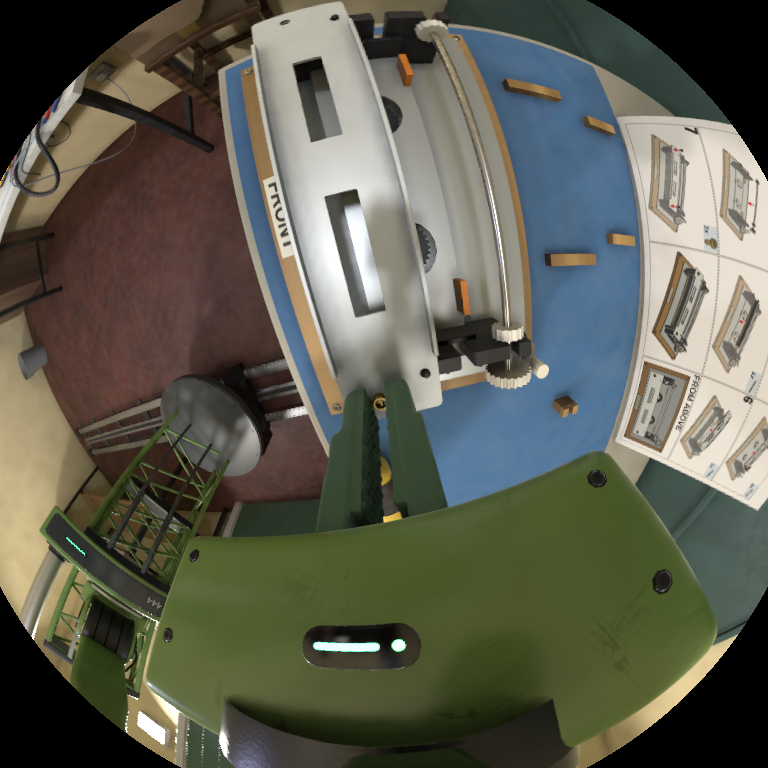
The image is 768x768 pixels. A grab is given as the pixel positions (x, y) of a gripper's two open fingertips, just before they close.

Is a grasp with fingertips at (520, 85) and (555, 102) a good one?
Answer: No

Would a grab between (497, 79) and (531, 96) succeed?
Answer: No

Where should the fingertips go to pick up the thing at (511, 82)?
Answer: [[526, 78], [536, 105]]

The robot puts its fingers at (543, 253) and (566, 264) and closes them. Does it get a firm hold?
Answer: No

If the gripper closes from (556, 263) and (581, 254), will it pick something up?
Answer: No

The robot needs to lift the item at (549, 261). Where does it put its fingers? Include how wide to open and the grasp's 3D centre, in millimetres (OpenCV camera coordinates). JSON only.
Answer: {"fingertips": [[568, 240], [570, 277]], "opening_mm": 32, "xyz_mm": [156, -106, 164]}

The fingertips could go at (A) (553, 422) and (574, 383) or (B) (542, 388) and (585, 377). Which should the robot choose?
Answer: A

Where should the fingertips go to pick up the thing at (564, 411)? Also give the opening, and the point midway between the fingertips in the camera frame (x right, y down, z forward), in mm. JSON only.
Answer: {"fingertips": [[539, 410], [582, 396]], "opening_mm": 60, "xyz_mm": [186, 20, 228]}

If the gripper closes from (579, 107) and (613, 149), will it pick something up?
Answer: No

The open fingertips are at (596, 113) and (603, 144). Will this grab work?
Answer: Yes

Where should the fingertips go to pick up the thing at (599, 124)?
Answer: [[592, 113], [601, 141]]

